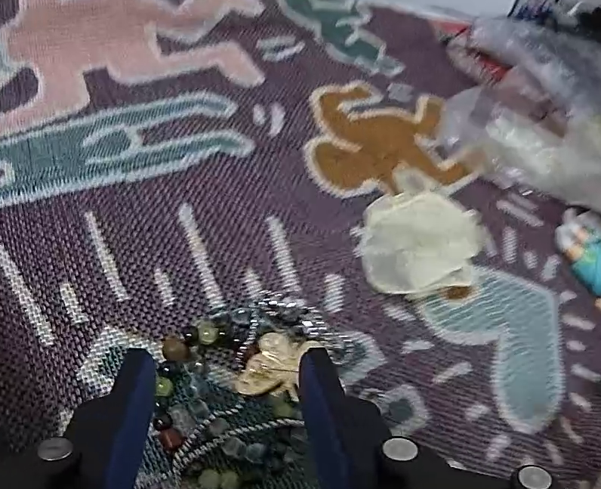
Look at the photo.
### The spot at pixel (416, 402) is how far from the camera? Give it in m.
Roughly 0.207m from the viewpoint.

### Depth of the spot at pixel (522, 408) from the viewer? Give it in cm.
About 22.0cm from the camera.

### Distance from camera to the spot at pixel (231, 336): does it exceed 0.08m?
Yep.

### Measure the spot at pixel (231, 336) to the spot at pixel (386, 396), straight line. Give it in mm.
Straight line: 77mm.

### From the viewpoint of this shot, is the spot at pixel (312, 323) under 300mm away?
Yep.

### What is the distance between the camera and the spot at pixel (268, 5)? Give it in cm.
It's roughly 37.0cm from the lens.

